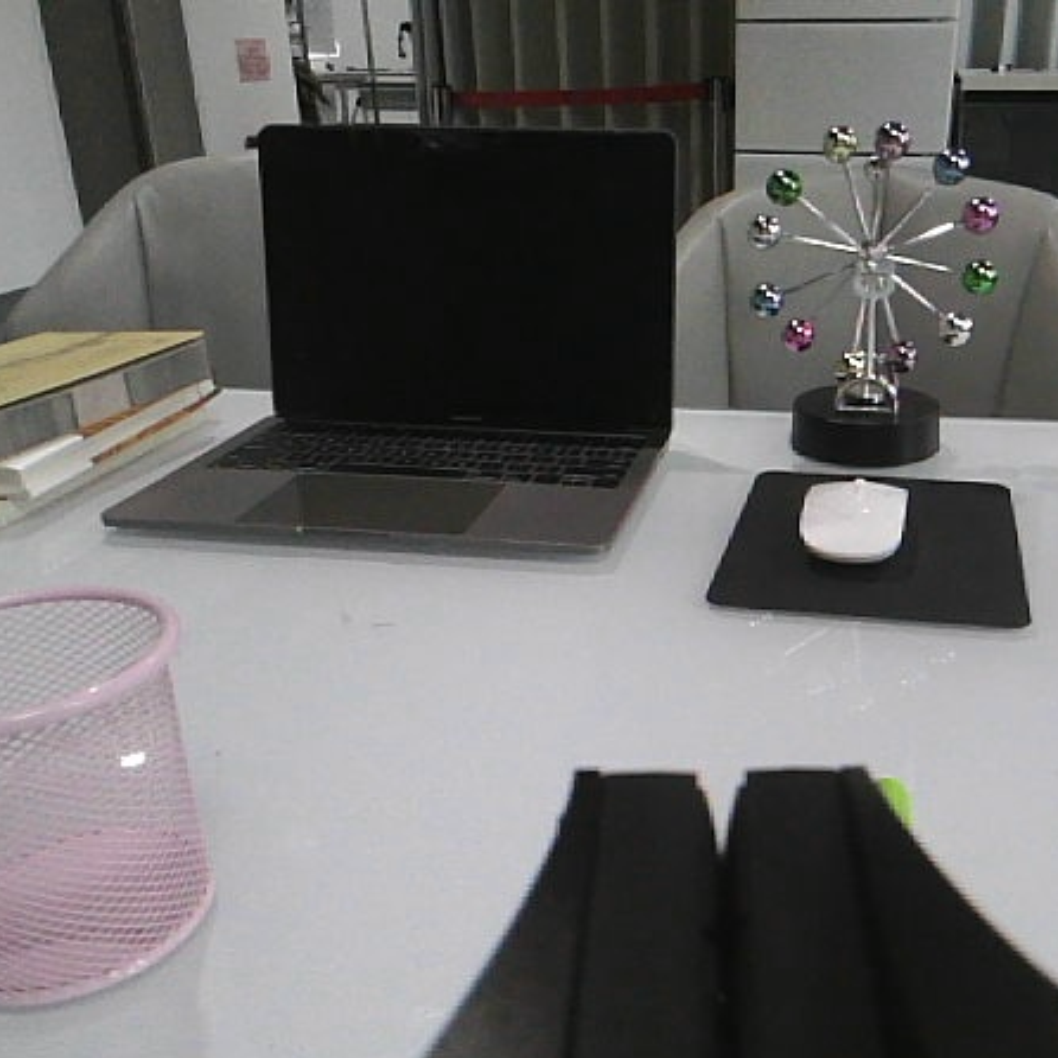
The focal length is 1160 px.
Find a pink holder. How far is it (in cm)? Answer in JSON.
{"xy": [79, 855], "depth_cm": 33.9}
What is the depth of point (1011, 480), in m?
0.751
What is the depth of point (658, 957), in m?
0.086
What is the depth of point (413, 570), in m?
0.629
